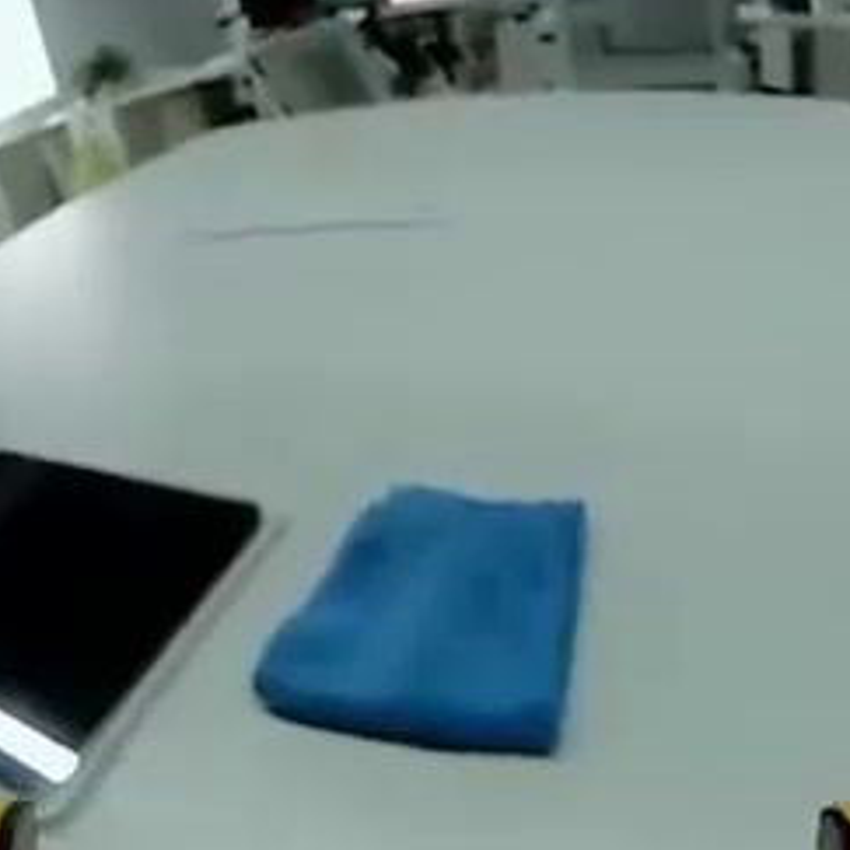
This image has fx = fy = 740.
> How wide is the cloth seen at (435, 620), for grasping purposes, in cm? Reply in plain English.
Approximately 9.3 centimetres.
